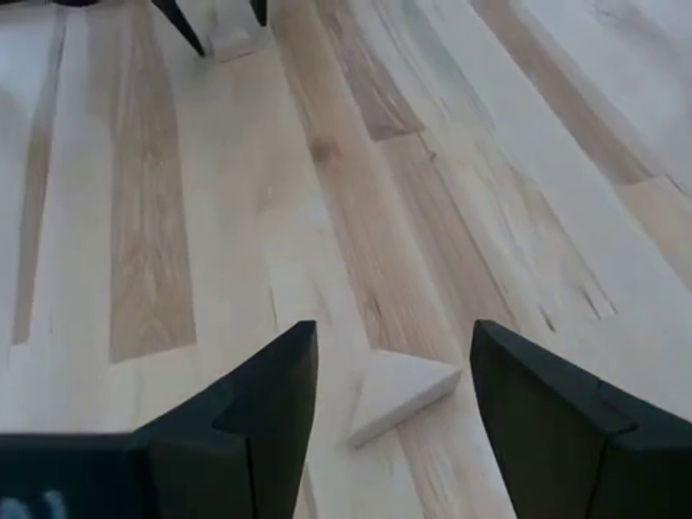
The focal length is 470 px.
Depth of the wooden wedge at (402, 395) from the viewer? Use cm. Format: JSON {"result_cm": 20.1}
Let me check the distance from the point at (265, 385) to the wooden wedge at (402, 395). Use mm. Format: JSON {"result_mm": 140}
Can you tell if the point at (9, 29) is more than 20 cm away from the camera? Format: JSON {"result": true}
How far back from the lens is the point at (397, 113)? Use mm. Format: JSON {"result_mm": 340}
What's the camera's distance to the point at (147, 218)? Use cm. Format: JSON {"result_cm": 30.1}
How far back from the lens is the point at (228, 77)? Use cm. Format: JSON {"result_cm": 37.5}
